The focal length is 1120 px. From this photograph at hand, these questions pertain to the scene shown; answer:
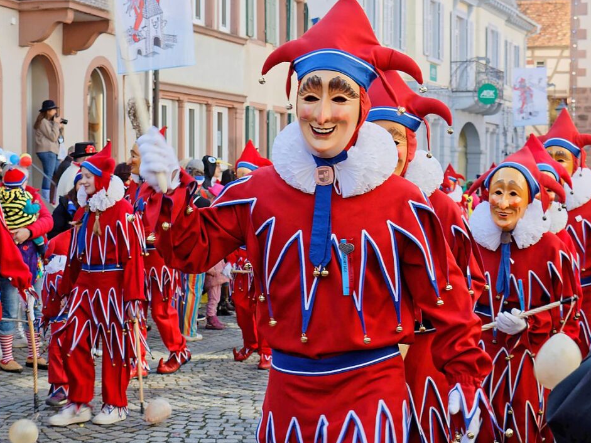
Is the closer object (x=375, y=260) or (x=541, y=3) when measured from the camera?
(x=375, y=260)

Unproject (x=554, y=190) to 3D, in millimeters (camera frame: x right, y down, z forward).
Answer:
(1688, -202, 7286)

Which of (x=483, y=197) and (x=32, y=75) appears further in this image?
(x=32, y=75)

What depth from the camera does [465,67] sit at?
3998 centimetres

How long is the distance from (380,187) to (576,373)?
228cm

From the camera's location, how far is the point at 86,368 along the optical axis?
8124 millimetres

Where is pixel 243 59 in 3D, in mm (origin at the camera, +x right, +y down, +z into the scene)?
(-1146, -3599, 24975)

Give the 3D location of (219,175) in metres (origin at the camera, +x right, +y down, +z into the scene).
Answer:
(-1.09, -0.66, 16.15)

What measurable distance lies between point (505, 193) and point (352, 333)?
2.97 metres

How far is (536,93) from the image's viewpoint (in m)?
28.4

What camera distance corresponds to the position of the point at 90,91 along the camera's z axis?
19.6m

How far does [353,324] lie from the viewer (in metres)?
4.02

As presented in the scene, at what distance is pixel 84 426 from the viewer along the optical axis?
26.6 feet

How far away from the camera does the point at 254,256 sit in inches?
168

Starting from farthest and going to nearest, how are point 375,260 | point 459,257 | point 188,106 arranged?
point 188,106 > point 459,257 > point 375,260

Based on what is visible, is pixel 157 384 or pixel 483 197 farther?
pixel 157 384

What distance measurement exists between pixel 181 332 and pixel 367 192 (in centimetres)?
734

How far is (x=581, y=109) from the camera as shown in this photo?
43783 millimetres

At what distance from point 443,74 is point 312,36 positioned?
35.6 meters

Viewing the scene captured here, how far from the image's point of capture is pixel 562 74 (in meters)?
65.7

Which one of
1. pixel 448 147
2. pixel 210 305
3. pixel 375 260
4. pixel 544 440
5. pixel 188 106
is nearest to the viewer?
pixel 375 260

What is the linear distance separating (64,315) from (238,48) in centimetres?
1669

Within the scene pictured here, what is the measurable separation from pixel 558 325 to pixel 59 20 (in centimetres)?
1237
